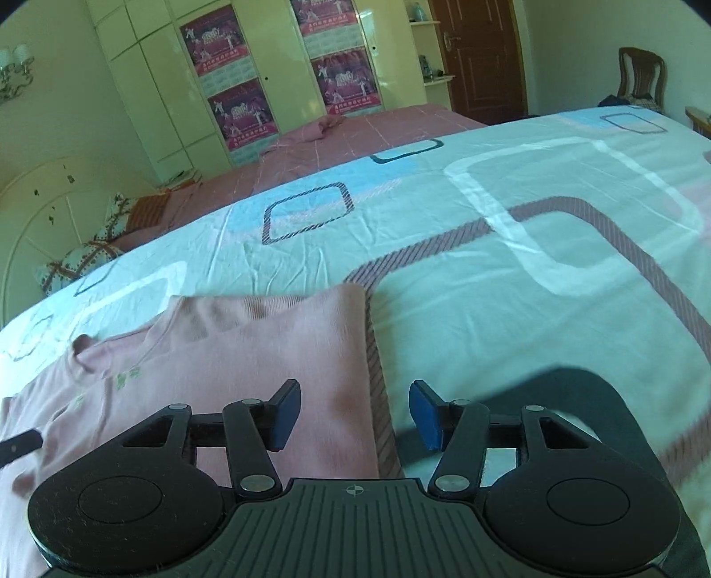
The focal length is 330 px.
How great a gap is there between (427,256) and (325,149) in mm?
1257

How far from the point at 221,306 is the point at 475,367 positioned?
0.682ft

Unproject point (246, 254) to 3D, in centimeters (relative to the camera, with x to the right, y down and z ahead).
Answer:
(-11.5, -5.6, 33.7)

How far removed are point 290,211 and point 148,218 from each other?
1.497m

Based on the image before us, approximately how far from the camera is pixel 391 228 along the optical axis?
0.299 meters

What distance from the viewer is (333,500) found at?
2.09 inches

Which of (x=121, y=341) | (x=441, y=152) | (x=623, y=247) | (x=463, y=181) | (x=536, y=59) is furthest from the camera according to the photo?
(x=536, y=59)

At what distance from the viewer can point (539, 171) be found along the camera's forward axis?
11.99 inches

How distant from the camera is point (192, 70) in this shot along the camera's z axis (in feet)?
5.363

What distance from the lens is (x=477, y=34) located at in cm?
201.3

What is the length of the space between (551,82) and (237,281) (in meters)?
3.228

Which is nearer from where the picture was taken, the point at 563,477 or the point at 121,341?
the point at 563,477

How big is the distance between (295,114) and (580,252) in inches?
89.94

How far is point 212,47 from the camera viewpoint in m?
1.560

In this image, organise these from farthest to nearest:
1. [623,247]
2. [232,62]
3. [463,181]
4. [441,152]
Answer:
[232,62]
[441,152]
[463,181]
[623,247]

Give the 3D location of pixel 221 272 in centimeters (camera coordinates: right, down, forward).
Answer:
(-14.0, -3.6, 32.6)

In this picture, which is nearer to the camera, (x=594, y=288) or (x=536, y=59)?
(x=594, y=288)

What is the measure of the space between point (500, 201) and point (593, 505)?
11.48 inches

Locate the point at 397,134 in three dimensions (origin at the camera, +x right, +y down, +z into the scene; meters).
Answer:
(0.171, -0.701, 1.211)

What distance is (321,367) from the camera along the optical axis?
0.198 meters

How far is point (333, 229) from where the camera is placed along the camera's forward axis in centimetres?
32.5

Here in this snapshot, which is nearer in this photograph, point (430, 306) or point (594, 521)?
point (594, 521)

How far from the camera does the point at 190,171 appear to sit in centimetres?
209.0
